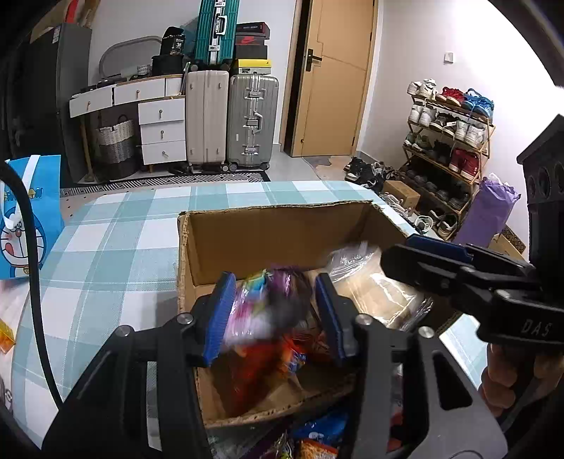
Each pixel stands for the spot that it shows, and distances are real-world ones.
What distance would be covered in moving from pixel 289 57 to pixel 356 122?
110.2 cm

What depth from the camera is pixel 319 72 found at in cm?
181.9

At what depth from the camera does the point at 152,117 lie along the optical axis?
1.52m

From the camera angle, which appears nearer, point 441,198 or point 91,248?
point 91,248

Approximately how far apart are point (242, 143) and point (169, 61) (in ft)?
3.44

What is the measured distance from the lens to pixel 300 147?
2269 mm

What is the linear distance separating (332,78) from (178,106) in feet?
5.16

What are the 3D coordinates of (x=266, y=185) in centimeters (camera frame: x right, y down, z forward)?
(-2.3, -9.3, 55.5)

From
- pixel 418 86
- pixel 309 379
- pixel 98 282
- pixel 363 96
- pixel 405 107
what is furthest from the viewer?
pixel 363 96

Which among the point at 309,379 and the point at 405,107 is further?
the point at 405,107

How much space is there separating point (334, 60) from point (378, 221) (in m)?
2.33

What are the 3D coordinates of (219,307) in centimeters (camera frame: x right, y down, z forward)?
(-2.5, 3.9, 9.0)

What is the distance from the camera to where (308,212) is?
0.25 m

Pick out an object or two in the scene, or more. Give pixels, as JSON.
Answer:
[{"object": "blurred purple snack bag", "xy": [268, 304]}]

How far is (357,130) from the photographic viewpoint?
236.1 centimetres

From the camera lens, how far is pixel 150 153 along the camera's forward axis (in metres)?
1.72

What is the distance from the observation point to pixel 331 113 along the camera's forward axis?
6.999 feet

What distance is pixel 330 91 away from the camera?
77.79 inches
